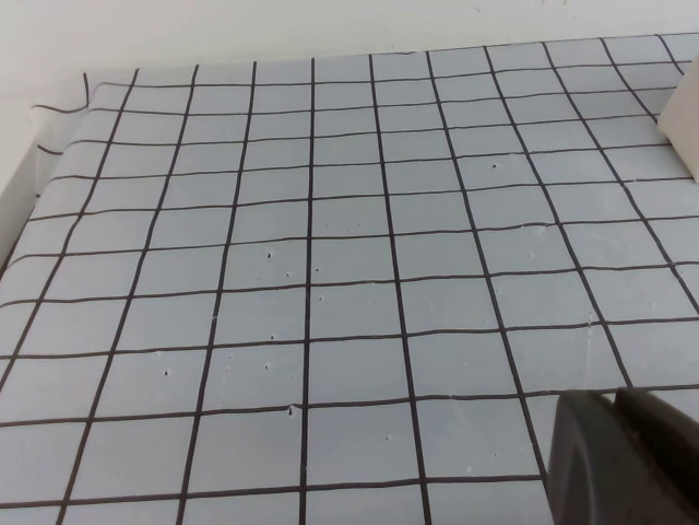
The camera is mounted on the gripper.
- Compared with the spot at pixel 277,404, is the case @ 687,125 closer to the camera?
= No.
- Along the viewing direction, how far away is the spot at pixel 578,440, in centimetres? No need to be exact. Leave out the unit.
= 10
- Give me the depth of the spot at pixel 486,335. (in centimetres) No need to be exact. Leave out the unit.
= 33
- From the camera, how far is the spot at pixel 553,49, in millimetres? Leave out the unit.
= 563
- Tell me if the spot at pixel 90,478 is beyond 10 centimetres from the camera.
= Yes.
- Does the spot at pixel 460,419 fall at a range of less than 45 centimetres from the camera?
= Yes.
